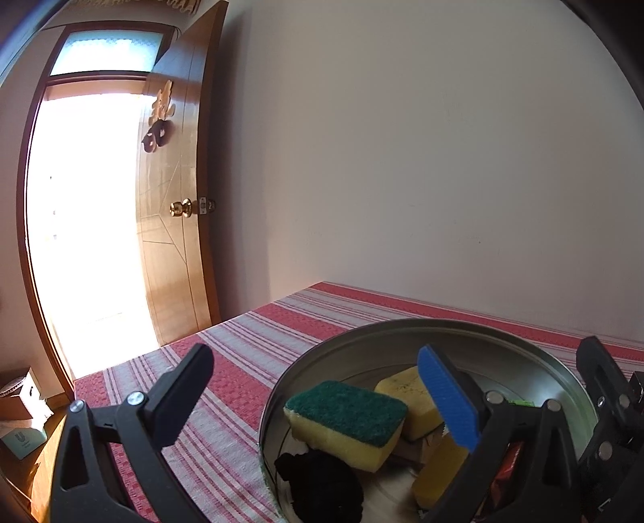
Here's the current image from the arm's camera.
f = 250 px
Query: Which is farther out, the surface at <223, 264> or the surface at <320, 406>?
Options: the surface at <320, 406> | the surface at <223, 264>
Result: the surface at <223, 264>
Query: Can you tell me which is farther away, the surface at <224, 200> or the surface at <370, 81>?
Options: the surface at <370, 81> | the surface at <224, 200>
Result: the surface at <224, 200>
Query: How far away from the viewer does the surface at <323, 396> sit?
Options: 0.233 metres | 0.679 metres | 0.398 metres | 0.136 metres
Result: 0.136 metres
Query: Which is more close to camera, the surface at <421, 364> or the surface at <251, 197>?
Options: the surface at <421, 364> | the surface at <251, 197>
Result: the surface at <421, 364>
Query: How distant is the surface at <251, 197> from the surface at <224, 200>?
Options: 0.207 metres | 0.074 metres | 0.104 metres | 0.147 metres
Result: 0.147 metres
